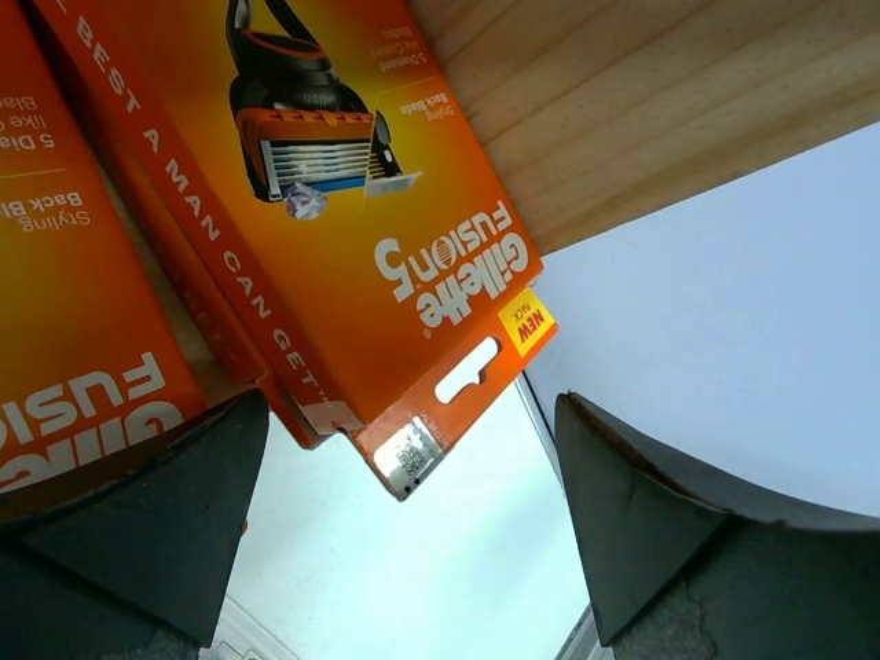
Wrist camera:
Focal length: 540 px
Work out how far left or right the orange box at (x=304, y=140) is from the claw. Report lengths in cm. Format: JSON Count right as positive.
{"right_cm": -3.1}
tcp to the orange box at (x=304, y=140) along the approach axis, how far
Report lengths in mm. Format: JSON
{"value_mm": 48}
